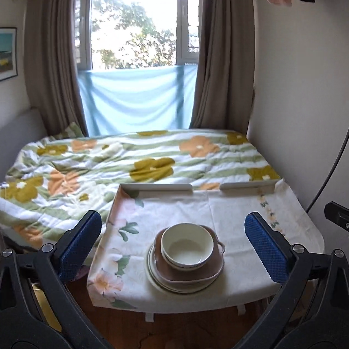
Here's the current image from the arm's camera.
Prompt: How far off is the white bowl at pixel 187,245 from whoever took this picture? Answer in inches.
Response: About 15.3 in.

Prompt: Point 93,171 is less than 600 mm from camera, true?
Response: No.

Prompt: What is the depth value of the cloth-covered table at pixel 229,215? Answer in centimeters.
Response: About 53.5 cm.

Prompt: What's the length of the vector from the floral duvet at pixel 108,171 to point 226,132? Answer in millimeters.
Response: About 1057 mm.

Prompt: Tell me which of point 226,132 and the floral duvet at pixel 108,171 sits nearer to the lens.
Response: The floral duvet at pixel 108,171.

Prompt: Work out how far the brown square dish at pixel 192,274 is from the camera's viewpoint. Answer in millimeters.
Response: About 320 mm.

